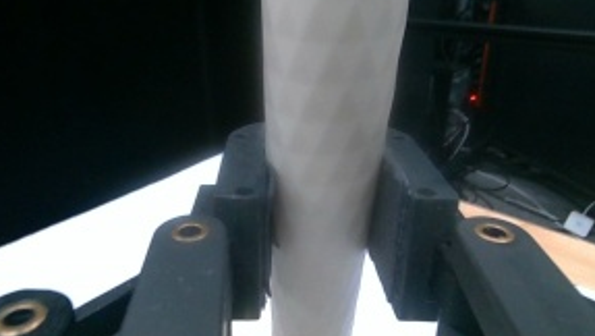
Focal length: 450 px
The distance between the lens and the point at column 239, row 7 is 134.2 centimeters.
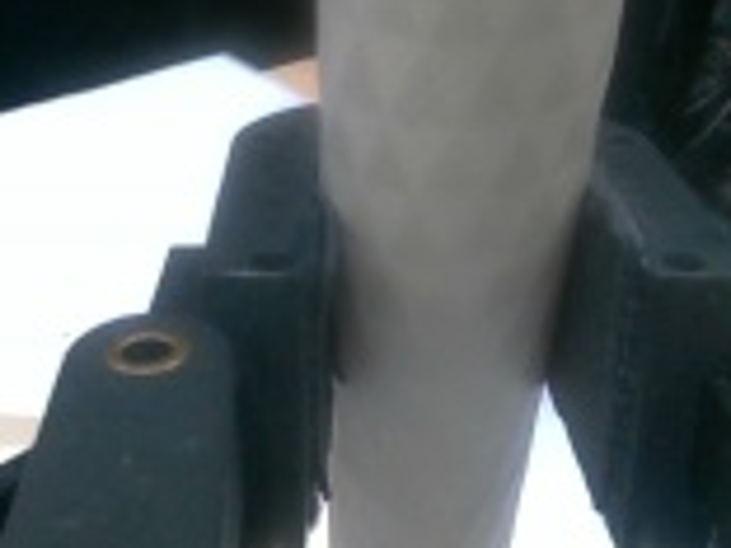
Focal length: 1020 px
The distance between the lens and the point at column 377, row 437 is 9.8 centimeters.
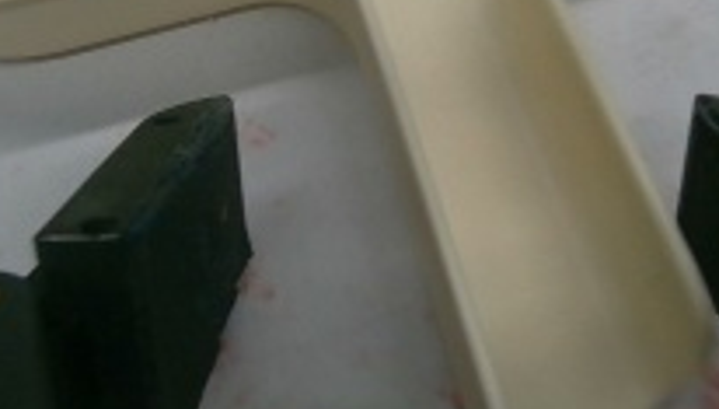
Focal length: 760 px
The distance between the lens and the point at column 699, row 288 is 9.3 centimeters.
